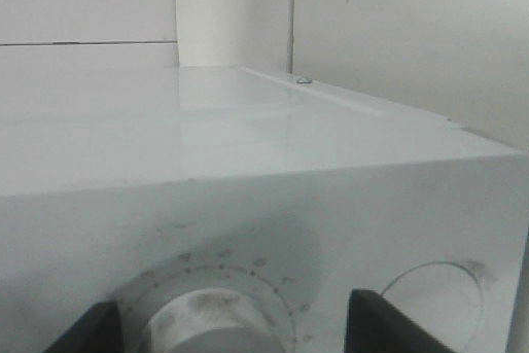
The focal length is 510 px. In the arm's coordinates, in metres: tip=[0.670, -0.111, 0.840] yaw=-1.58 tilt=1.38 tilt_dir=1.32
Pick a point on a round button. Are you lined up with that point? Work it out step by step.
Round button: pixel (432, 302)
Where the gripper would land if it went straight down: (222, 334)
Offset right in the picture ≈ -0.005 m, ignoring height (the point only appears right of the landing spot because of the viewpoint)
Offset up in the picture ≈ 0.002 m
Picture right, in the arm's axes = (cos(yaw), sin(yaw)) = (cos(-1.58), sin(-1.58)) = (-0.009, -1.000)
Picture up, in the arm's axes = (-sin(yaw), cos(yaw)) = (1.000, -0.009)
Move = offset right · picture right + offset up · picture up = -0.005 · (-0.009, -1.000) + 0.002 · (1.000, -0.009) = (0.002, 0.005) m
Target = tip + move = (0.670, -0.111) + (0.002, 0.005) = (0.672, -0.106) m
Distance to move = √(0.002² + 0.005²) = 0.005 m
Lined up (within 0.02 m)? 0.005 < 0.02, so yes
